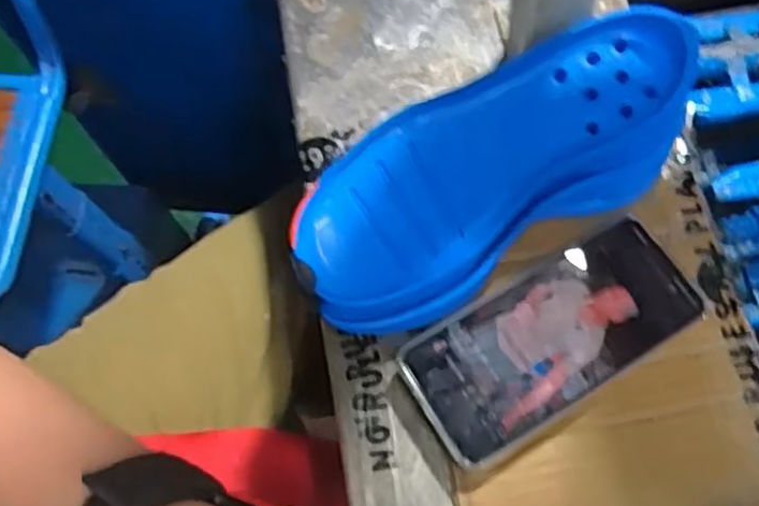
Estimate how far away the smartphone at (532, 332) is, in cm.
40.4
